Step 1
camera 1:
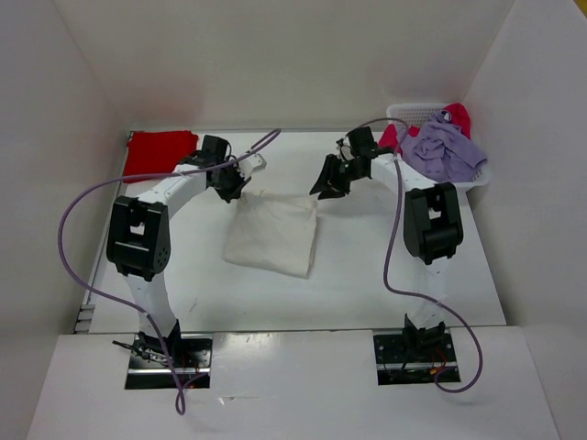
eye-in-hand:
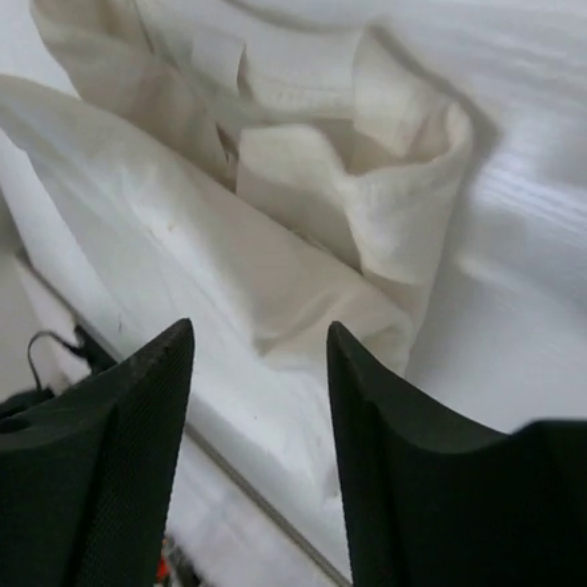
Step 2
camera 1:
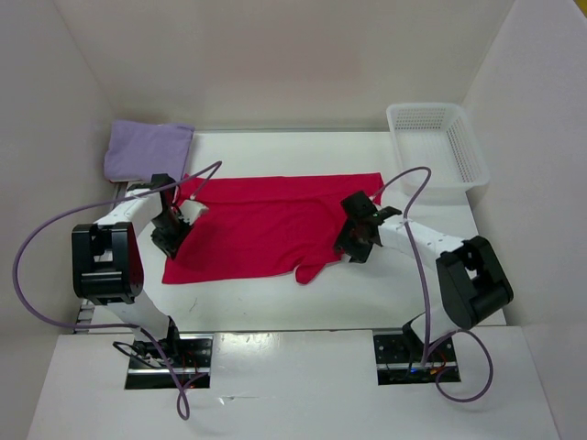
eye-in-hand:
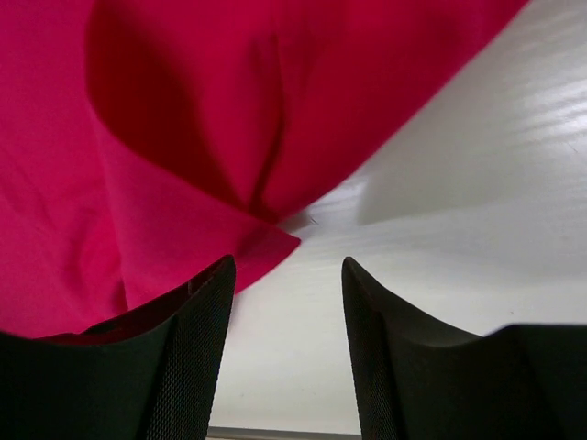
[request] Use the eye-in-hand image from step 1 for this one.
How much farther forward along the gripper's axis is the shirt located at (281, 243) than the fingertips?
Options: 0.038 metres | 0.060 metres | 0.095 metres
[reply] 0.060 metres
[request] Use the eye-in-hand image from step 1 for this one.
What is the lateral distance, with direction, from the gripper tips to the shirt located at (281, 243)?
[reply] right by 0.006 metres
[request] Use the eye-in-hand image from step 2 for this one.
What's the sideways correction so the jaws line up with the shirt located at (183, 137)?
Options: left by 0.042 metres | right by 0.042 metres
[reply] left by 0.042 metres
